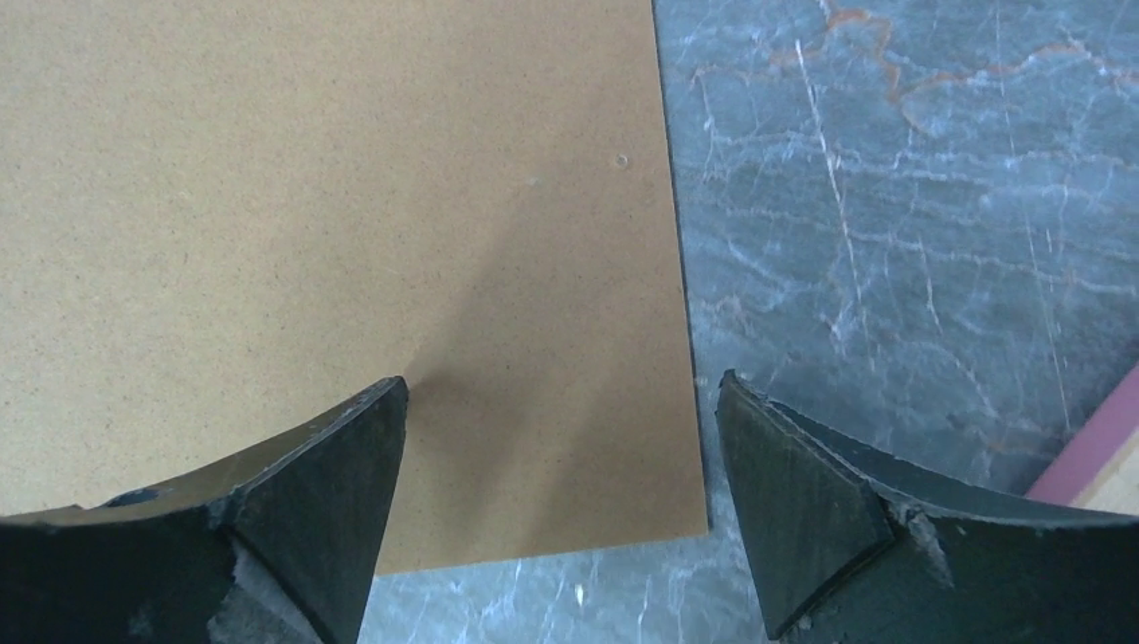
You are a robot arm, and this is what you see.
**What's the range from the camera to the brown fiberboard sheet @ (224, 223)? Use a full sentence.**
Seen from the camera, the brown fiberboard sheet @ (224, 223) lies at a depth of 21.6 cm.

